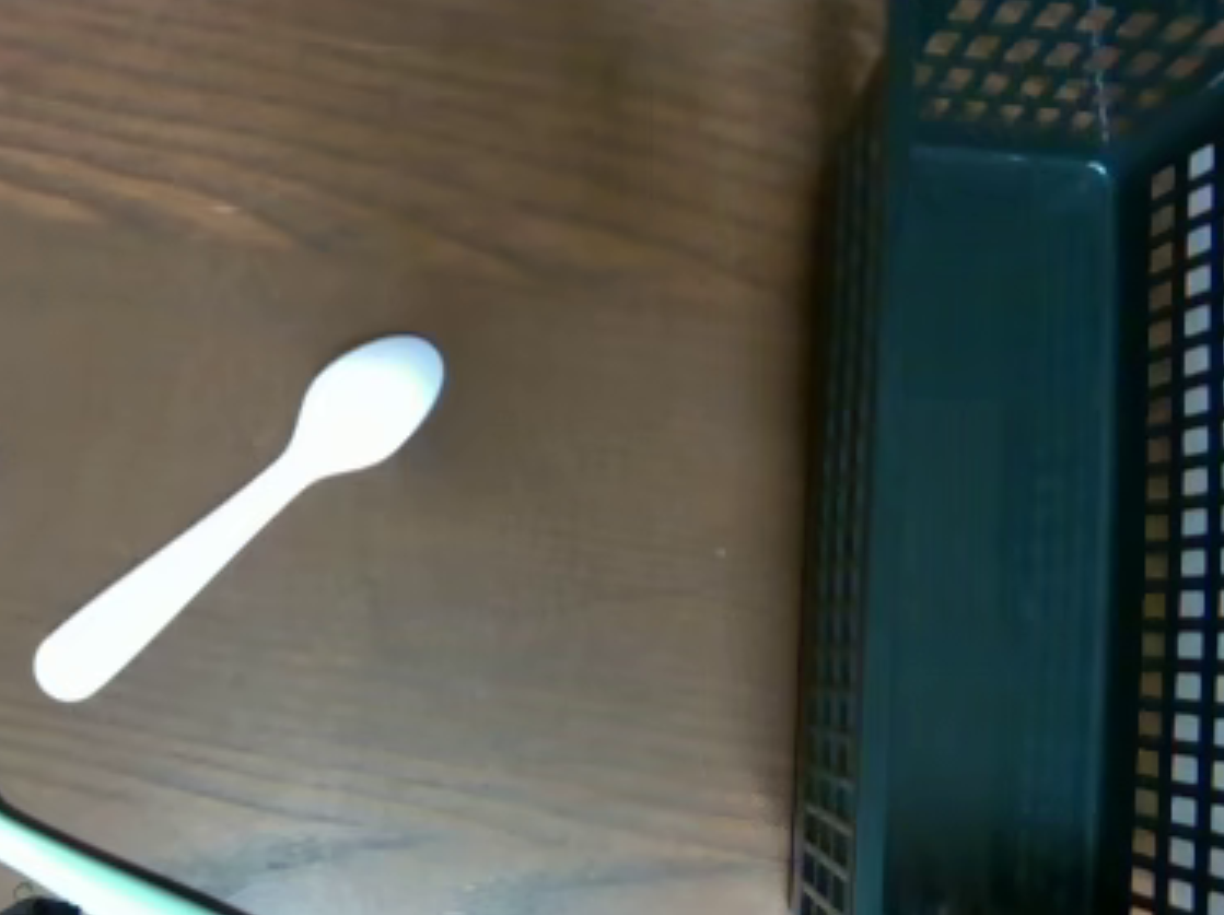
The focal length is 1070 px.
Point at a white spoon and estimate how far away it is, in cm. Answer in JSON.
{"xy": [369, 401], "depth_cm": 33.3}
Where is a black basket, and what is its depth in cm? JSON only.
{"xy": [1084, 624], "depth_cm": 34.9}
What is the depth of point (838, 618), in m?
0.312
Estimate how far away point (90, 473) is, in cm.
33.3
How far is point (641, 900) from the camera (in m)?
0.339
